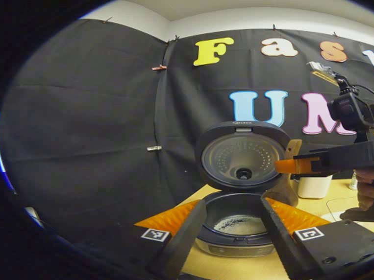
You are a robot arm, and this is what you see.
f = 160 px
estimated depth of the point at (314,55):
57.2 cm
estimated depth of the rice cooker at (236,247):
20.6 cm
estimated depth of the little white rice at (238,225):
36.0 cm
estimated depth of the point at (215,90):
94.4 cm
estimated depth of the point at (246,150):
35.9 cm
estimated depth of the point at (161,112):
114.5 cm
